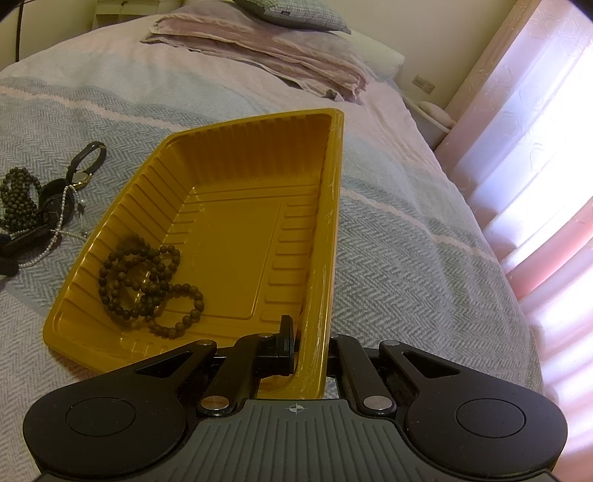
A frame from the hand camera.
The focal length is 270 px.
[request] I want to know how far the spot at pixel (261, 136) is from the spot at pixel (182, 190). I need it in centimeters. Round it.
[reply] 11cm
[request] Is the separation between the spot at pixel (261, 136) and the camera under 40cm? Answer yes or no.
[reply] yes
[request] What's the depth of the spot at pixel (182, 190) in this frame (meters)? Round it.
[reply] 0.30m
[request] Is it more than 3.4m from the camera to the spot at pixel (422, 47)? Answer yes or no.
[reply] no
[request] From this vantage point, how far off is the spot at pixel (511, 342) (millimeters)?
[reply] 344mm
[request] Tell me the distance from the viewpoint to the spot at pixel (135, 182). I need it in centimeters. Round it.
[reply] 24cm
